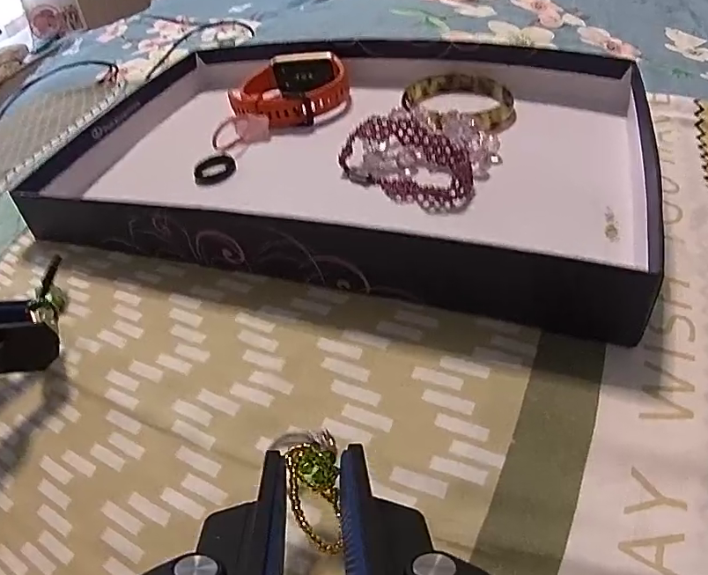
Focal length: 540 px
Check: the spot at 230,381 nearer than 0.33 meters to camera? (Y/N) Y
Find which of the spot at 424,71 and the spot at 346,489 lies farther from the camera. the spot at 424,71
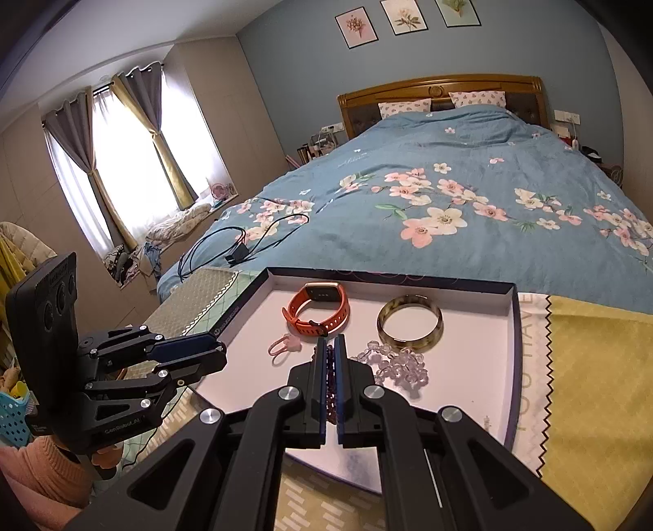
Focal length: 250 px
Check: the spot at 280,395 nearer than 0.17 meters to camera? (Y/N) Y
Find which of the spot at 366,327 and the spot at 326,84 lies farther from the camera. the spot at 326,84
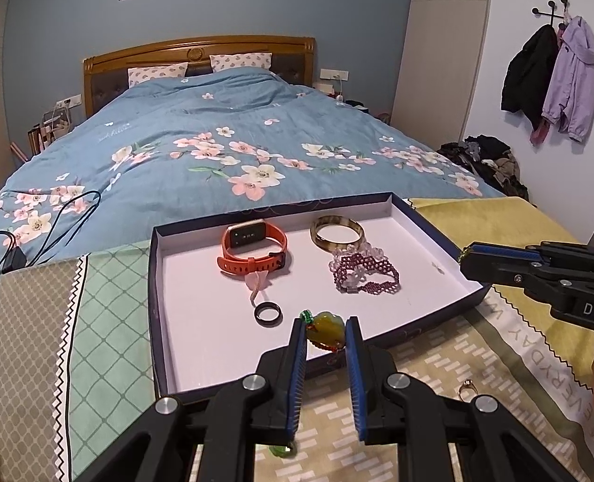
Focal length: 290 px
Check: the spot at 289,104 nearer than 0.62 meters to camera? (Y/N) N
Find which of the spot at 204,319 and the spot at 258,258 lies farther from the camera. the spot at 258,258
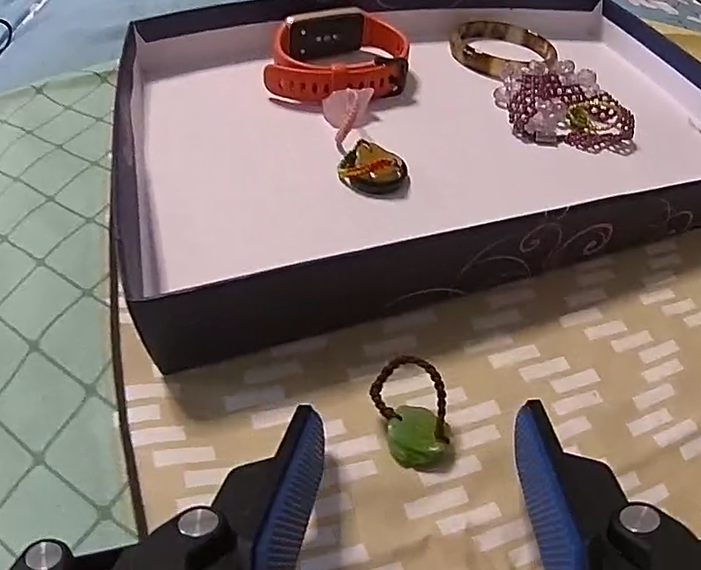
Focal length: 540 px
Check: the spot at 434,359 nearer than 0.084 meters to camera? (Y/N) N
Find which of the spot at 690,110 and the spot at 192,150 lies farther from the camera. the spot at 690,110
